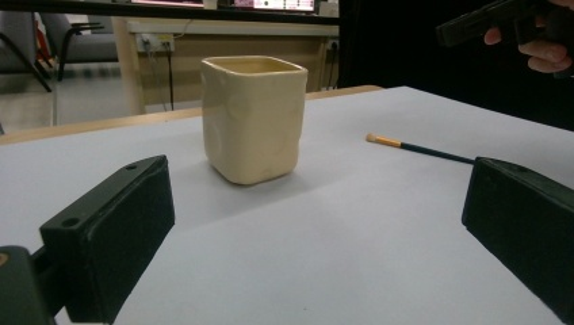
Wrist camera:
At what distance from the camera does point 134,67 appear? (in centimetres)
143.9

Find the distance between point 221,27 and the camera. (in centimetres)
153.5

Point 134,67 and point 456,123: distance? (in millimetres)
1456

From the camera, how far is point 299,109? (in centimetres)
28.0

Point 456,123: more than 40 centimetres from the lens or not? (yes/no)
yes

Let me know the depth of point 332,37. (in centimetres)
189.0

